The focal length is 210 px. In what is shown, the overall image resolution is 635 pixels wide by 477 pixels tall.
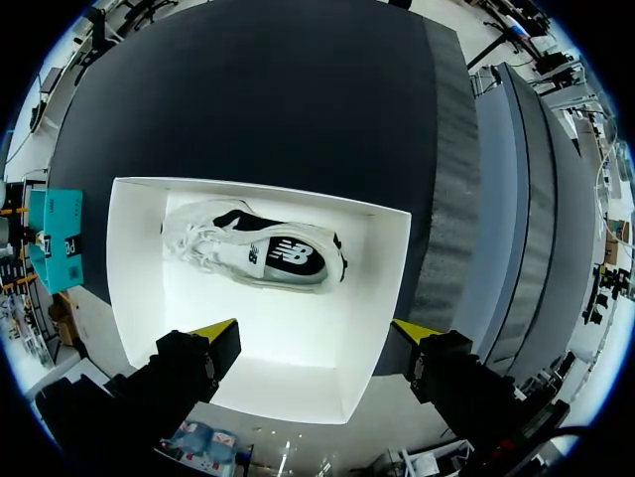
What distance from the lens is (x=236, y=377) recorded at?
0.961 ft

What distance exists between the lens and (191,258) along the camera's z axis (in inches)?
9.55

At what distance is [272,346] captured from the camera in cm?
34.9

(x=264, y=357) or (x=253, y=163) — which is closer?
(x=253, y=163)

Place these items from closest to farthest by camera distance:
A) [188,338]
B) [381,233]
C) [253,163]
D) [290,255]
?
[188,338], [381,233], [290,255], [253,163]

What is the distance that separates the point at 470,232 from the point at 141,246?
0.61 meters

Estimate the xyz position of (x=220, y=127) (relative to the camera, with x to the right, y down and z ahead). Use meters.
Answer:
(-0.169, -0.207, 0.305)

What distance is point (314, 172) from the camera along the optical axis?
31.9 cm

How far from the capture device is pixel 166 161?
0.31 m

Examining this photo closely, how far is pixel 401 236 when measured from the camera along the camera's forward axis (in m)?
0.20

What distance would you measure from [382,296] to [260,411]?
0.800 ft

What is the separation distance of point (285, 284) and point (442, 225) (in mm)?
294

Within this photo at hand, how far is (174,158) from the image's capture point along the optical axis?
1.010 feet

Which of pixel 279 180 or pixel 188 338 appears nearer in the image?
pixel 188 338

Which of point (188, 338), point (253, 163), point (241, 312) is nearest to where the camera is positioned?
point (188, 338)

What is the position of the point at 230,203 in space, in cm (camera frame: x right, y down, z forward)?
(-12.9, -6.1, 29.6)

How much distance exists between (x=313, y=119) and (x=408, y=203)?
8.44 inches

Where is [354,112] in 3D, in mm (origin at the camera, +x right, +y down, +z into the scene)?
(68, -226, 308)

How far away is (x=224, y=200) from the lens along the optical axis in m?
0.30

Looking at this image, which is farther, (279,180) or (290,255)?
(279,180)

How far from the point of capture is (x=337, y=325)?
347 mm

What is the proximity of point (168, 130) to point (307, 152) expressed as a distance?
29.6 cm

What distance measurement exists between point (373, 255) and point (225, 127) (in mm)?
327
